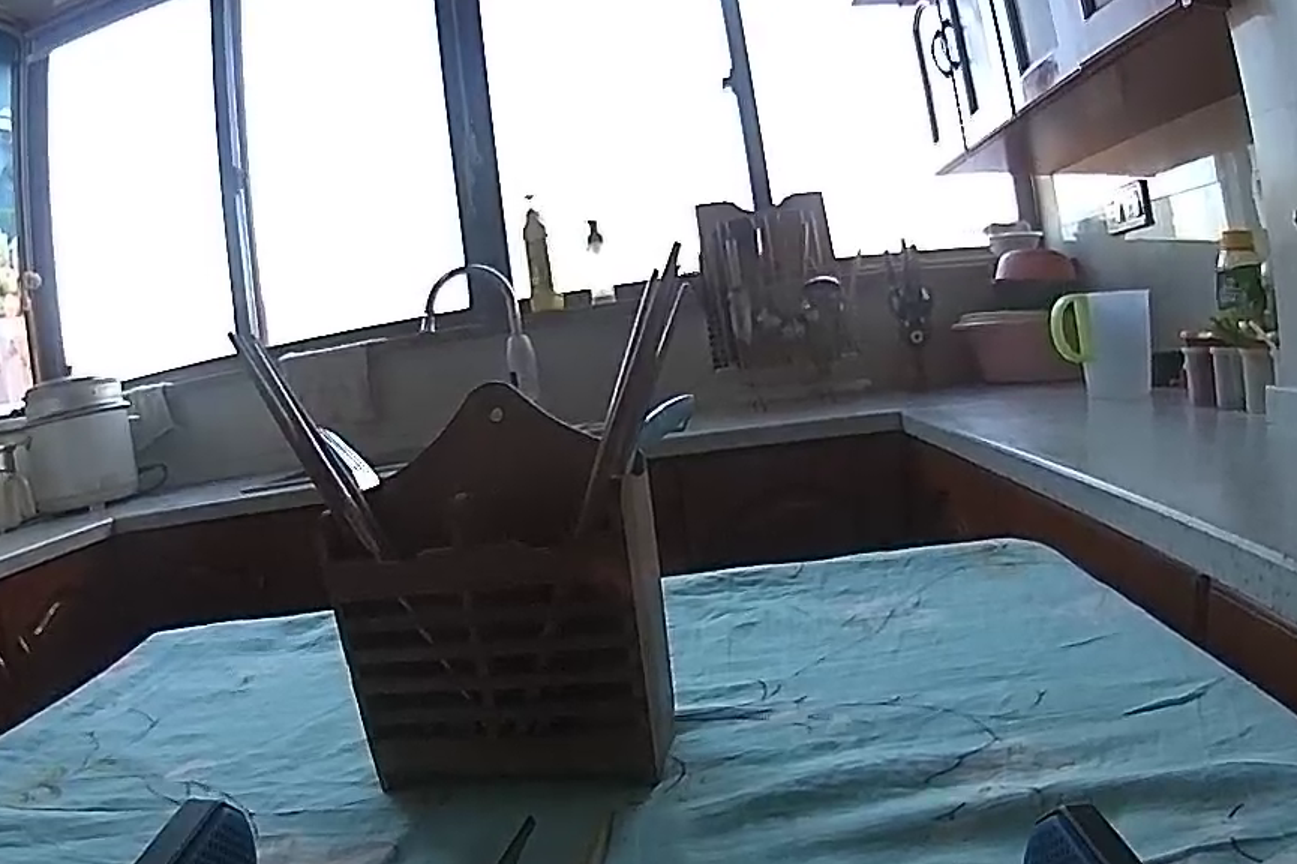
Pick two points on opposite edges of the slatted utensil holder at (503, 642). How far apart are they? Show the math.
Physical size ≈ 18.9 cm
Edge pixels: (472, 392), (514, 777)
Apparent size = √((514 − 472)² + (777 − 392)²) = 387 px
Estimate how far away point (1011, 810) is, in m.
0.320
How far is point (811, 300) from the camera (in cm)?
169.6
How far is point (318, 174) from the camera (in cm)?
211.8
